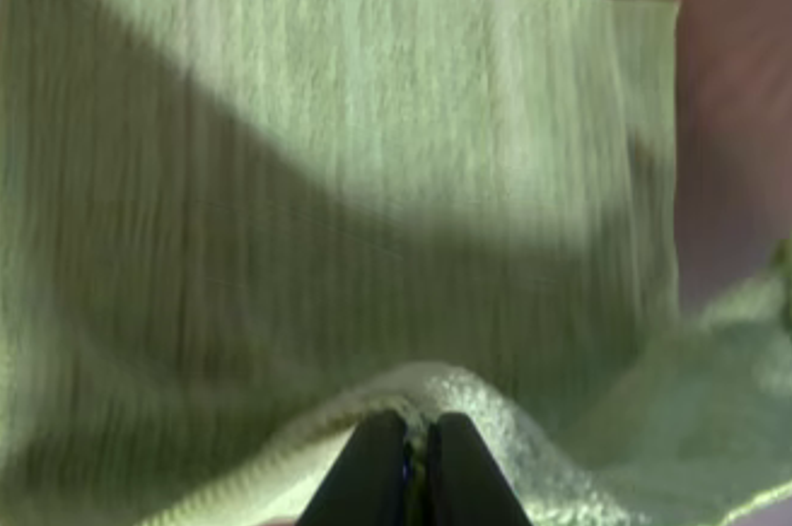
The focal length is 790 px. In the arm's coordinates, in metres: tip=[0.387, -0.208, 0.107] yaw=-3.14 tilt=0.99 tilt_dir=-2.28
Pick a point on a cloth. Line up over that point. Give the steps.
Cloth: at (324, 174)
Going straight down, the gripper lands at: (39, 402)
Offset right in the image ≈ 0.077 m
Offset up in the image ≈ 0.065 m
Image right, in the arm's axes = (cos(yaw), sin(yaw)) = (cos(-3.14), sin(-3.14)) = (-1.000, -0.002)
Image up, in the arm's axes = (-sin(yaw), cos(yaw)) = (0.002, -1.000)
Move = offset right × image right + offset up × image up = 0.077 × (-1.000, -0.002) + 0.065 × (0.002, -1.000) = (-0.077, -0.065) m
New position = tip + move = (0.387, -0.208) + (-0.077, -0.065) = (0.310, -0.273) m
Distance to move = √((-0.077)² + (-0.065)²) = 0.101 m
Lined up to begin with (within 0.02 m)? 0.101 ≥ 0.02, so no
